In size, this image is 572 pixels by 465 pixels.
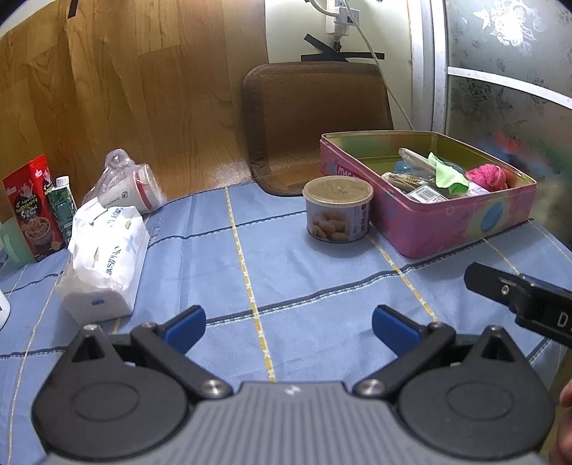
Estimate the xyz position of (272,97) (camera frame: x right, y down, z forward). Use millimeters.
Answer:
(-40, -288, 455)

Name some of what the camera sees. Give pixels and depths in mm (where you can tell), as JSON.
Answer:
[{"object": "green cloth", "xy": [449, 174], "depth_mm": 307}, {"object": "green carton", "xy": [62, 207]}, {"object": "brown cushion", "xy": [315, 121], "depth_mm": 503}, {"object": "pink fluffy ball", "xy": [488, 177], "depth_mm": 345}, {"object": "pink tin box", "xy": [446, 229], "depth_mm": 257}, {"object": "white tissue pack", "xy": [103, 258], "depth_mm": 219}]

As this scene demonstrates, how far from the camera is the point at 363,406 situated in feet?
0.18

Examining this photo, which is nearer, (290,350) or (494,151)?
(290,350)

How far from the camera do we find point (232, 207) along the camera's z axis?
39.9 cm

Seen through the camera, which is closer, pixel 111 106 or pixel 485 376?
pixel 485 376

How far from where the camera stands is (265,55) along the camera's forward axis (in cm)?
42.5

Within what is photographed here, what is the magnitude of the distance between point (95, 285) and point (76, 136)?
388 mm

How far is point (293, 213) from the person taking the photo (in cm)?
36.7

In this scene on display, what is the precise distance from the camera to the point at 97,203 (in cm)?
27.2

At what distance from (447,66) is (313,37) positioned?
34.8 centimetres

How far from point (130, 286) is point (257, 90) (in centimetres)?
41.0

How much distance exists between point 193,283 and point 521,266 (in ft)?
1.28

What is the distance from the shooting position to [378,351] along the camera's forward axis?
18.9cm

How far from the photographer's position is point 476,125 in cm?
47.6

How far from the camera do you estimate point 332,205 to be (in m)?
0.28

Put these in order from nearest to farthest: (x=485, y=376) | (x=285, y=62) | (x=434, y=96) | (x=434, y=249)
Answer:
1. (x=485, y=376)
2. (x=434, y=249)
3. (x=285, y=62)
4. (x=434, y=96)

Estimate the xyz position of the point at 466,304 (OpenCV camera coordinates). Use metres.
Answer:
(0.167, 0.055, 0.214)
